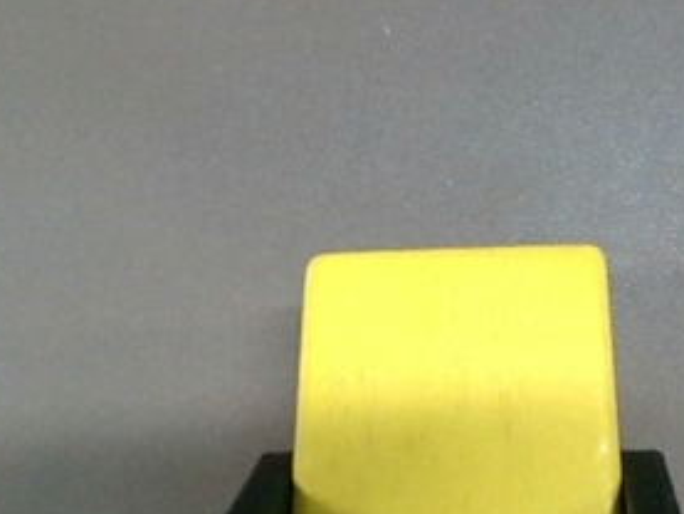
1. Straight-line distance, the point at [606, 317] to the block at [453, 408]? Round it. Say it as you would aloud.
three centimetres
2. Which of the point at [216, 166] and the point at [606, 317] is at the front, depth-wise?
the point at [606, 317]
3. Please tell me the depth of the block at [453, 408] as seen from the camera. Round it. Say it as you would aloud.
fifteen centimetres
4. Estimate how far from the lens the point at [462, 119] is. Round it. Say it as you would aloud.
twenty centimetres
